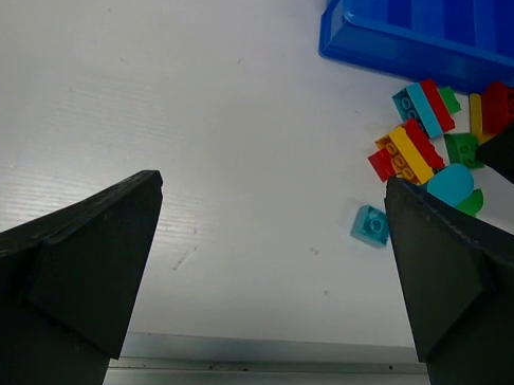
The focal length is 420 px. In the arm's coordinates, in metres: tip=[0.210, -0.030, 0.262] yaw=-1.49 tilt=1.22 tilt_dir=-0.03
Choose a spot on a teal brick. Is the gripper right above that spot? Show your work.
Teal brick: at (370, 225)
Where the gripper would land: (200, 240)
Error right in the image ≈ 0.163 m
Error up in the image ≈ 0.016 m
Image right, in the arm's axes = (cos(yaw), sin(yaw)) = (cos(-1.49), sin(-1.49)) = (0.081, -0.997)
Image up, in the arm's axes = (-sin(yaw), cos(yaw)) = (0.997, 0.081)
Move = error right × image right + error up × image up = 0.163 × (0.081, -0.997) + 0.016 × (0.997, 0.081) = (0.029, -0.161) m
Goal = tip + move = (0.210, -0.030) + (0.029, -0.161) = (0.239, -0.191) m
Length of the move = √(0.029² + (-0.161)²) = 0.164 m
Lined up (within 0.02 m)? 0.164 ≥ 0.02, so no
